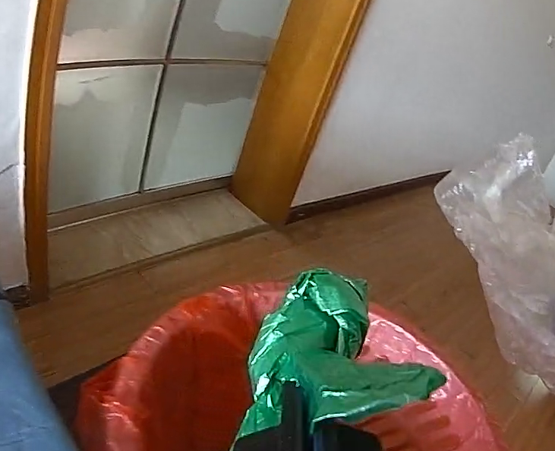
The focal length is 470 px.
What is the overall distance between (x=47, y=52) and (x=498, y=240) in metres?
0.921

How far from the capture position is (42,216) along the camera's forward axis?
1.038 m

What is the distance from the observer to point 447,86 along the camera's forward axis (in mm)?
2147

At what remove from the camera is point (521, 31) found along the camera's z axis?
7.706 feet

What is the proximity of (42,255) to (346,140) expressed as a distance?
48.34 inches

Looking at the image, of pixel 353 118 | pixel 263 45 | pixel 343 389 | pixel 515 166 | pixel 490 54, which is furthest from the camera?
pixel 490 54

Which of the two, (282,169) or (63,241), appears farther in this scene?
(282,169)

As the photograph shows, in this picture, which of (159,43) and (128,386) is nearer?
(128,386)

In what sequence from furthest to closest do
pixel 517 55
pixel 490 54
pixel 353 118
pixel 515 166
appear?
pixel 517 55 → pixel 490 54 → pixel 353 118 → pixel 515 166

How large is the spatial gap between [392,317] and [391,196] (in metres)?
2.161

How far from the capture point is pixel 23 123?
87.6cm

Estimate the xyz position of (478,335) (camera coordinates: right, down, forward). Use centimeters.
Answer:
(79.7, 42.3, 169.0)

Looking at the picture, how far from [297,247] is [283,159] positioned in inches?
13.38

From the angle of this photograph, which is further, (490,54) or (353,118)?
(490,54)

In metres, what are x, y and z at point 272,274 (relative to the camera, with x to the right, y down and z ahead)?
(-0.016, 0.169, 1.613)

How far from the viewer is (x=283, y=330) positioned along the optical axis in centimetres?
14.3

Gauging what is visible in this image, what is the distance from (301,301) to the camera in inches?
5.92

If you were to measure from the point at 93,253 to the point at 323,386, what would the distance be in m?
1.435

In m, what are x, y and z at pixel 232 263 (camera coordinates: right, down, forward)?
(-0.155, 0.128, 1.601)

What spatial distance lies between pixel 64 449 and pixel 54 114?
125.1cm

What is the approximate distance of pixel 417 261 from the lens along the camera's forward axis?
1.999 m

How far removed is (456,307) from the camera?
180.2cm

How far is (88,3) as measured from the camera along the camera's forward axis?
1.096 metres
